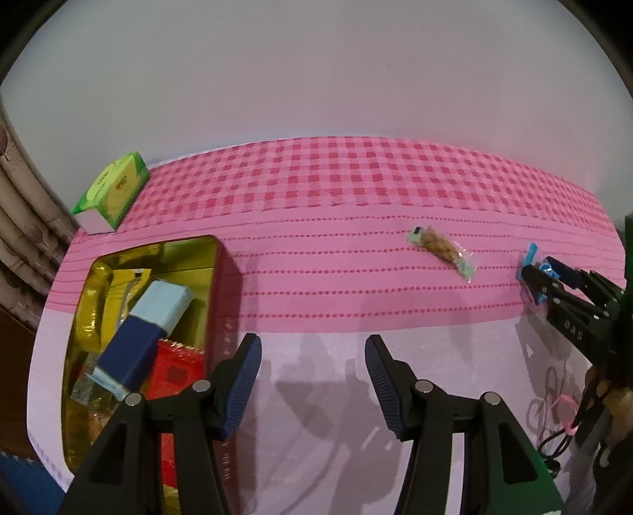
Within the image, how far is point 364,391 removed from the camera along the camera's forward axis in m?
0.153

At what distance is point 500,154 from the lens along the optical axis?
287 millimetres

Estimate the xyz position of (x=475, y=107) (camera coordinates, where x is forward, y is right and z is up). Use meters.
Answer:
(0.239, 0.247, 0.250)

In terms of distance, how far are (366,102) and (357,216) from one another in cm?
19.2

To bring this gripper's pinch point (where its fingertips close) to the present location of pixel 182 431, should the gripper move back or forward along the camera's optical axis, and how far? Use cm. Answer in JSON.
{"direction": "back", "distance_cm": 8.0}

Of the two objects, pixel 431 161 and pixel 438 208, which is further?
pixel 431 161

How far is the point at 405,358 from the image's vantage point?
0.162 m

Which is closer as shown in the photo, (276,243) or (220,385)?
(220,385)

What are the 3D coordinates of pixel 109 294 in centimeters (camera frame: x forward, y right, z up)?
(19.5, -22.0, -2.3)

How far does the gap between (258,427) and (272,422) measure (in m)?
0.012

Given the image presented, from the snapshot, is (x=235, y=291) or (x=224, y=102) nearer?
(x=235, y=291)

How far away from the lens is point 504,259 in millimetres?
194

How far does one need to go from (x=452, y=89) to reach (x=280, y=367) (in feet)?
1.329

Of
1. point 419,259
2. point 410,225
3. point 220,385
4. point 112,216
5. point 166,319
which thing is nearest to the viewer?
point 220,385

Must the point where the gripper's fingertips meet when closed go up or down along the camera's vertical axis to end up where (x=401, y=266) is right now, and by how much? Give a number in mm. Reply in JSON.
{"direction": "up", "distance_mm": 41}

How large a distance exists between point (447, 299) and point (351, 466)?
0.495ft

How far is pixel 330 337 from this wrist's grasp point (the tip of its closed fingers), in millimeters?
50

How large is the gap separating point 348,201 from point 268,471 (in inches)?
10.12

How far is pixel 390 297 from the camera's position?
188 mm

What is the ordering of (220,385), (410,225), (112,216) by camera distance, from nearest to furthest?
(220,385)
(410,225)
(112,216)

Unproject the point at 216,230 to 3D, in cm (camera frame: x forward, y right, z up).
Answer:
(24.7, -10.4, 4.7)

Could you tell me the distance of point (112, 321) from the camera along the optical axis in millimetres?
176

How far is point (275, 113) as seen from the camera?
0.986 ft

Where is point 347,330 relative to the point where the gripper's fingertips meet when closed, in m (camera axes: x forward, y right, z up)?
(0.048, 0.027, -0.008)

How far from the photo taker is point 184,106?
0.916 ft

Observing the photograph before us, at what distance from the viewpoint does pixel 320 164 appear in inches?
11.46

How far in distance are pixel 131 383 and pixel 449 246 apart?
0.943 ft
